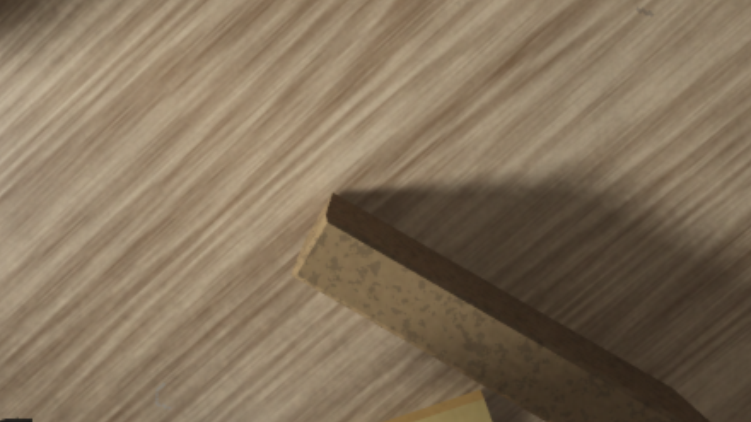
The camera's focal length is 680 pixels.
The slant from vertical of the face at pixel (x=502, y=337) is 90 degrees.
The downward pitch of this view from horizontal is 81 degrees.
